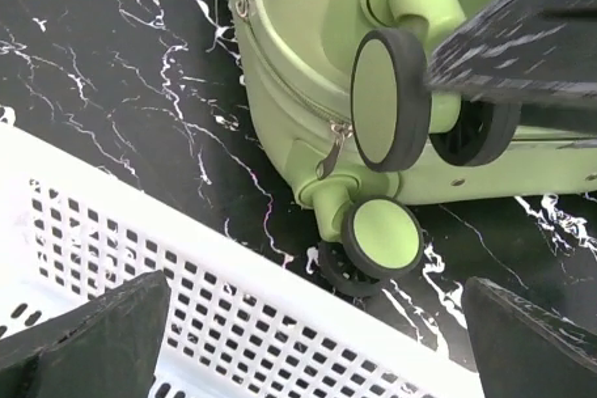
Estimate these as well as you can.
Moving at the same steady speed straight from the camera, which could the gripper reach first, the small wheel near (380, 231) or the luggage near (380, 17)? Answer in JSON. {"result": "the luggage"}
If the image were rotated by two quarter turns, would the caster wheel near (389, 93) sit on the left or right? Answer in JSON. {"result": "left"}
